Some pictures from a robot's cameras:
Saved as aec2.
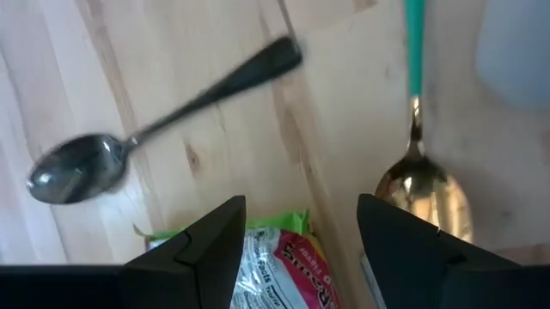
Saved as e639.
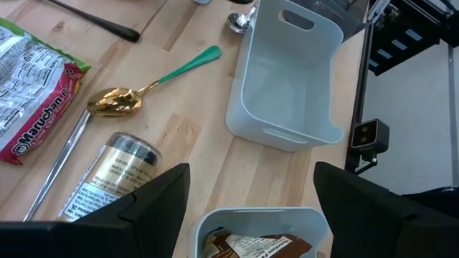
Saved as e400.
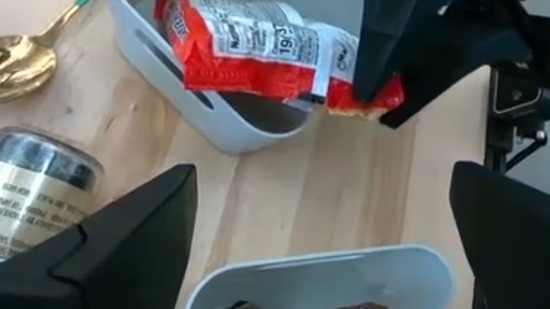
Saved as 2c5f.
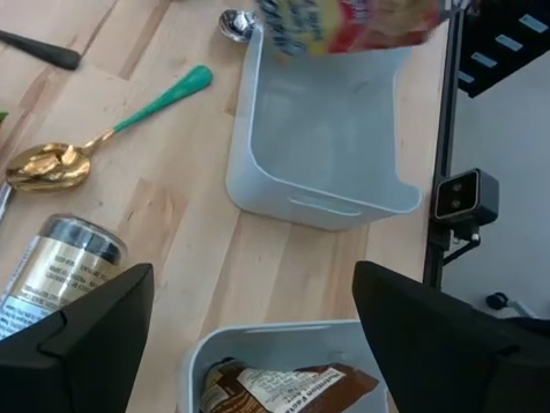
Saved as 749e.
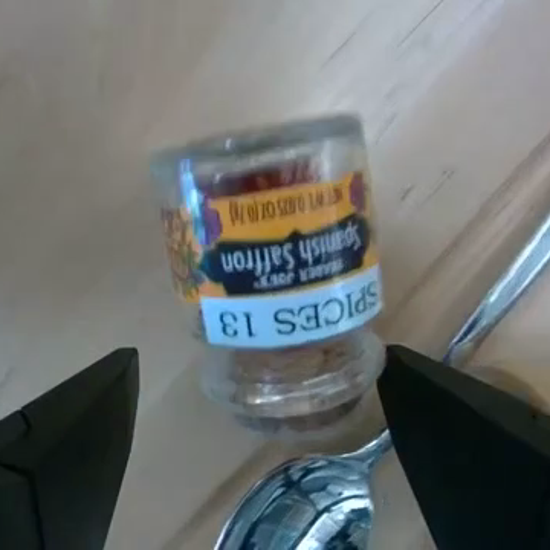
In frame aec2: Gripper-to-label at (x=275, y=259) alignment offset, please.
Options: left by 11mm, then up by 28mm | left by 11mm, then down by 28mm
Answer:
left by 11mm, then down by 28mm
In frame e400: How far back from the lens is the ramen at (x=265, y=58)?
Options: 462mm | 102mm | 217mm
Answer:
217mm
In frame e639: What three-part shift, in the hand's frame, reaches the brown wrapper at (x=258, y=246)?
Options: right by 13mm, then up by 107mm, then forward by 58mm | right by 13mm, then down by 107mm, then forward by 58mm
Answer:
right by 13mm, then down by 107mm, then forward by 58mm
